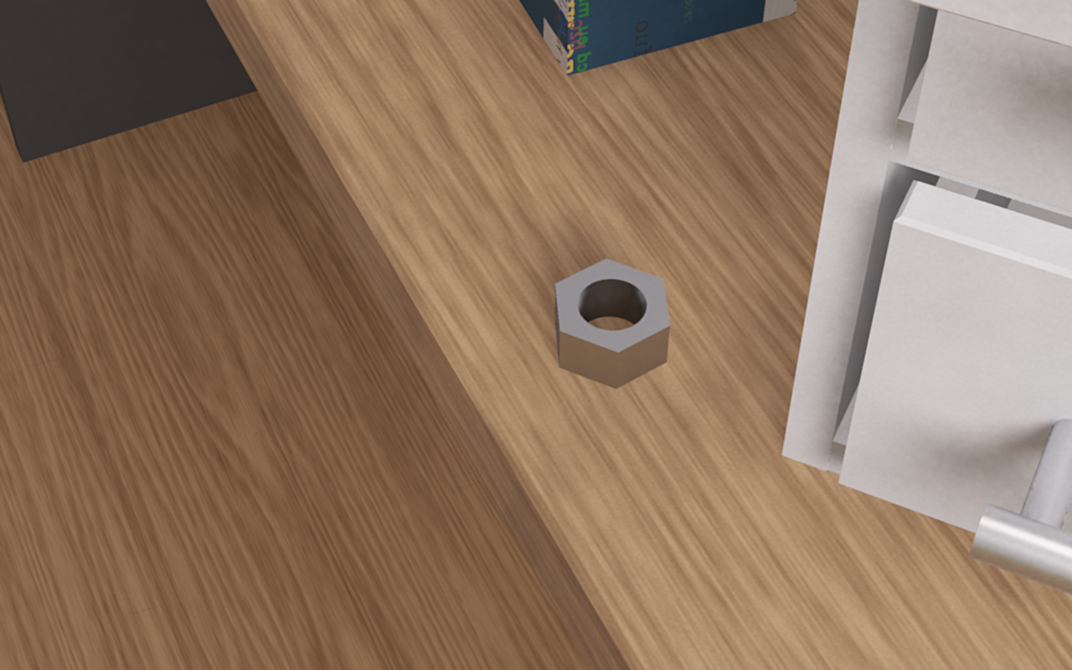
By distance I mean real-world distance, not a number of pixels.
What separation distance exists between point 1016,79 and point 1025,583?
13.7cm

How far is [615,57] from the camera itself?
1.688 ft

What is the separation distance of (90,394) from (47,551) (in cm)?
12.5

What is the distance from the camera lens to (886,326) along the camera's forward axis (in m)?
0.37

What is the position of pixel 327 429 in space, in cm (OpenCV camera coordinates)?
(-13.6, 6.1, 122.1)

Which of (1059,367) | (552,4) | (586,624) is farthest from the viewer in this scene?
(552,4)

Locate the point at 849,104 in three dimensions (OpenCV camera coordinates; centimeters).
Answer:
(5.8, -4.3, 34.7)

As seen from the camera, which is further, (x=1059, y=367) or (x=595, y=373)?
(x=595, y=373)

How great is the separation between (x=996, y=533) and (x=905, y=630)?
0.199 ft

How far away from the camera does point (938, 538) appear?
1.358 ft

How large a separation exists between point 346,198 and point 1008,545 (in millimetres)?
215

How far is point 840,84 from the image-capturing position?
51.2 cm

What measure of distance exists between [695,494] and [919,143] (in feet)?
0.39

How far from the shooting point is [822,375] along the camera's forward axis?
15.89 inches

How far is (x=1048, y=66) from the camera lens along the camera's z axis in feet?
1.01

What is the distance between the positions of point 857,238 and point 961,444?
1.92 inches

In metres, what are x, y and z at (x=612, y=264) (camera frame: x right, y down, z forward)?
(0.018, -0.017, 0.449)

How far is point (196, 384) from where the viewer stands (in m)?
1.25

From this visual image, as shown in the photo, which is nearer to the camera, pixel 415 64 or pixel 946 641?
pixel 946 641

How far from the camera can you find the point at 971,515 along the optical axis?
1.300ft

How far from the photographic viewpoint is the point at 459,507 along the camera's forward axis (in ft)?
3.87

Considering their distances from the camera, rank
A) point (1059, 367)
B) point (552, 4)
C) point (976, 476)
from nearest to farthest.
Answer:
point (1059, 367), point (976, 476), point (552, 4)

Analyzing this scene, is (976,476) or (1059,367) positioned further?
(976,476)
